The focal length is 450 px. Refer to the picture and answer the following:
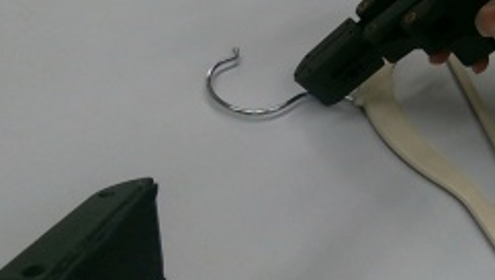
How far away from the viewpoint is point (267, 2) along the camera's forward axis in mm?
306

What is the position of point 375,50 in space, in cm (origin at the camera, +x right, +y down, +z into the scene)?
(6.0, -4.2, 20.6)

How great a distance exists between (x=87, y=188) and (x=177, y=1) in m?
0.16

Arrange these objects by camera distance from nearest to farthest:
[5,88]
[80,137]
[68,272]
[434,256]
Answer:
[68,272], [434,256], [80,137], [5,88]

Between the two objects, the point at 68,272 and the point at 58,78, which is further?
the point at 58,78

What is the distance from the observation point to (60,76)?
0.782 ft

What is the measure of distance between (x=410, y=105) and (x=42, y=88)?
188 mm

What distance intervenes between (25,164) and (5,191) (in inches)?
0.59

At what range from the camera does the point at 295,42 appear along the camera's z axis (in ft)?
0.90

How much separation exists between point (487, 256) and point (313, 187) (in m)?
0.08

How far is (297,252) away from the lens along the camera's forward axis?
6.70 inches

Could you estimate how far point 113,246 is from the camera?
3.09 inches

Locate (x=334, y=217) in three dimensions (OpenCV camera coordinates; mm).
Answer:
(37, 33, 182)

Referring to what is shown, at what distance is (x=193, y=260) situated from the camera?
167 millimetres

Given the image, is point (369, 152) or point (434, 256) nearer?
point (434, 256)

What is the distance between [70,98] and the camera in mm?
227

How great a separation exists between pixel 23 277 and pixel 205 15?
0.803ft

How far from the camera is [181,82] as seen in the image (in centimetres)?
24.0

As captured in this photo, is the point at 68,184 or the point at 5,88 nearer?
the point at 68,184

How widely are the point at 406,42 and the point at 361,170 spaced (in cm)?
6.1

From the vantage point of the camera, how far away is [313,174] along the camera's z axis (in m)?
0.20

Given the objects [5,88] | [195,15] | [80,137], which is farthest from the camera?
[195,15]

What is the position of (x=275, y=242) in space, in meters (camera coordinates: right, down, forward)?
(0.011, 0.041, 0.173)
